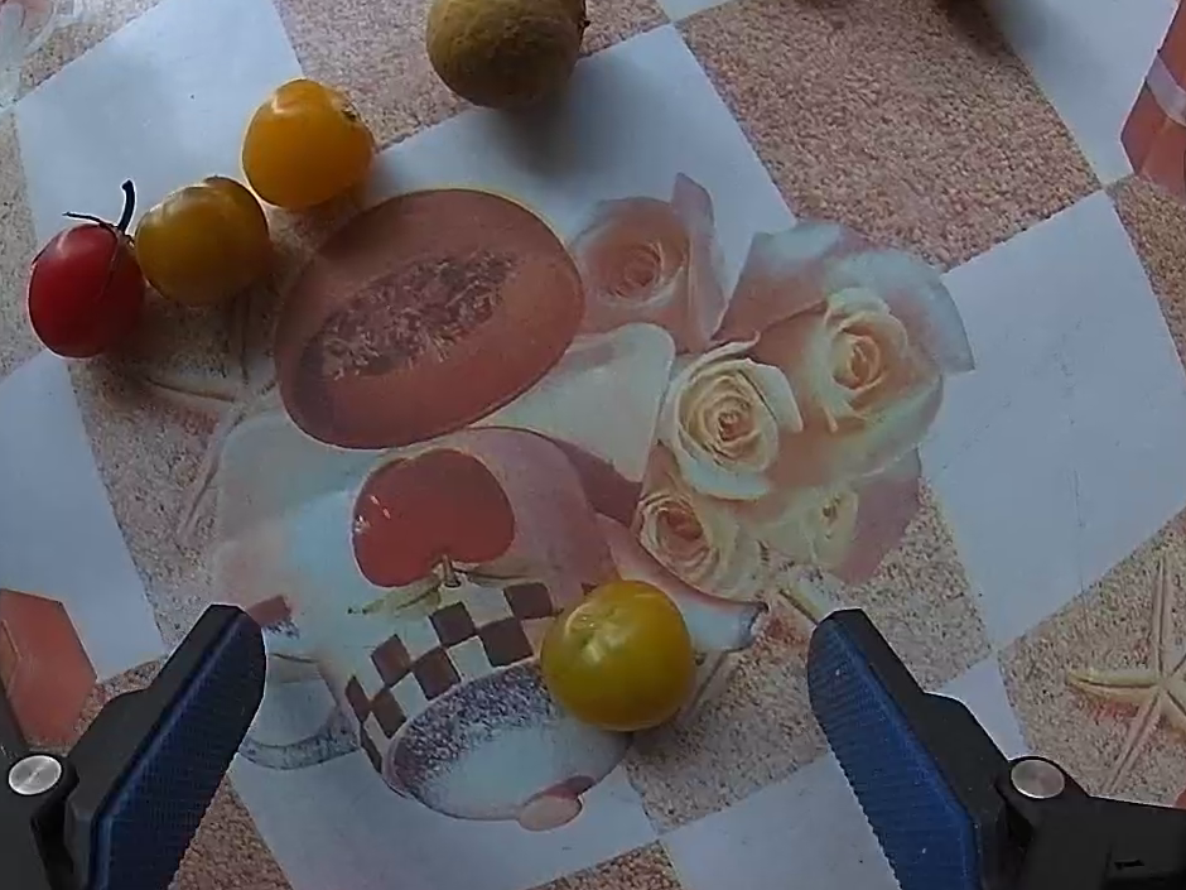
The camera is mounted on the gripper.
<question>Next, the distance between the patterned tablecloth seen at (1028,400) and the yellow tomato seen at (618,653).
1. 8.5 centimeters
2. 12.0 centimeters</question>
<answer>1</answer>
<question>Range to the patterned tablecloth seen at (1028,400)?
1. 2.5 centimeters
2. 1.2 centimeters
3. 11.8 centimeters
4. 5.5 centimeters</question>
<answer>3</answer>
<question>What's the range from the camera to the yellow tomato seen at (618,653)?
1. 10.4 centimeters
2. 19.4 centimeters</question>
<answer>1</answer>
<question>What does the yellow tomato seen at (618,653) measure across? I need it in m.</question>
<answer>0.021 meters</answer>
